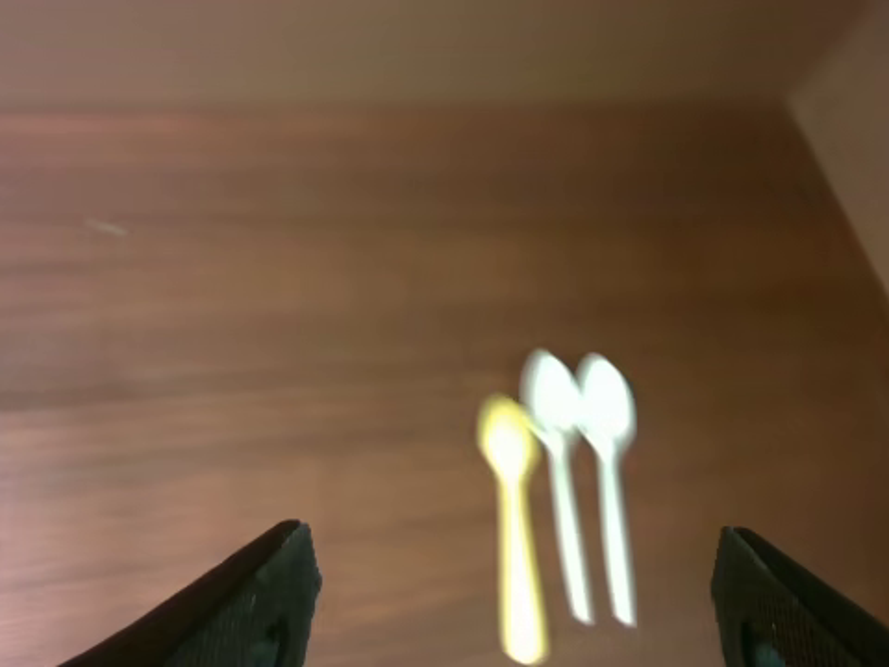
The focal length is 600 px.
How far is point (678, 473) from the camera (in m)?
0.41
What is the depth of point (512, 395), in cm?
40.9
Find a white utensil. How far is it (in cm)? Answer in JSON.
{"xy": [606, 401], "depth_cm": 40.7}
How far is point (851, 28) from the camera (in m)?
0.53
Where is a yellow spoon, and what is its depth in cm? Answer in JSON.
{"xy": [508, 445], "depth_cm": 39.2}
